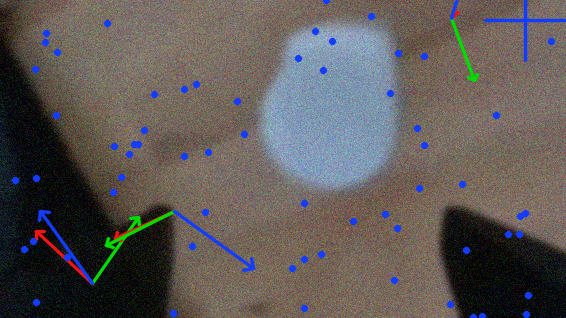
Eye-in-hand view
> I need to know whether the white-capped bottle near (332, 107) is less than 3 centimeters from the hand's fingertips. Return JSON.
{"estimate": false}
